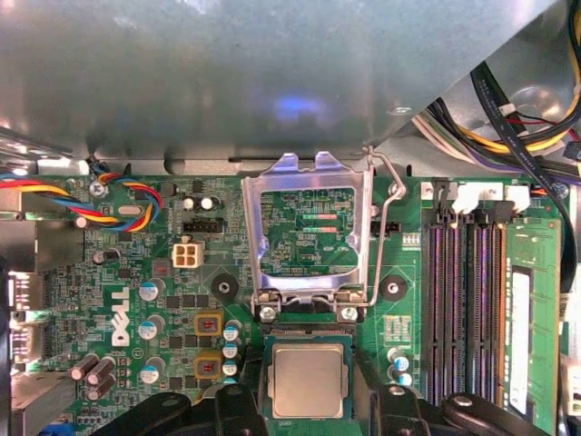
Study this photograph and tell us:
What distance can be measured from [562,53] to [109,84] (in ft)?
0.66

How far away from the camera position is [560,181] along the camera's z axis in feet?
0.50

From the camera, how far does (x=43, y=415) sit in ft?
0.45

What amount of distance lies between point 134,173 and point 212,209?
4.6 centimetres

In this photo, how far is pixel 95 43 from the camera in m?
0.06

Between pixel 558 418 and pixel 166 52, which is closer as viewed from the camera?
pixel 166 52

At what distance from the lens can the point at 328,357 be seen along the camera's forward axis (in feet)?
0.49

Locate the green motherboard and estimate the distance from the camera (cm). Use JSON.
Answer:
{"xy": [162, 237], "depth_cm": 16.0}

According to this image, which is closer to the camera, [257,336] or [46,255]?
[46,255]

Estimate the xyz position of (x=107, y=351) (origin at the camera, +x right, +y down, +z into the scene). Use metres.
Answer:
(-0.082, 0.058, 0.159)

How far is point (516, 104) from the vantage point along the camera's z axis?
0.17 metres

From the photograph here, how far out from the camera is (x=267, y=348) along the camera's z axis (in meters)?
0.15

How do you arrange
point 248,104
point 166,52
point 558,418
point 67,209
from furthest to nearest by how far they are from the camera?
point 67,209 → point 558,418 → point 248,104 → point 166,52

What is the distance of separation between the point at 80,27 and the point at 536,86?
0.639 feet

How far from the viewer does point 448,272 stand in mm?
156

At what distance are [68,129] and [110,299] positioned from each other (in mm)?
80

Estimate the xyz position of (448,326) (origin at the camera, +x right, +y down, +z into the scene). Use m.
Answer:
(0.069, 0.046, 0.157)

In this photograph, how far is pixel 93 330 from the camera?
0.16m
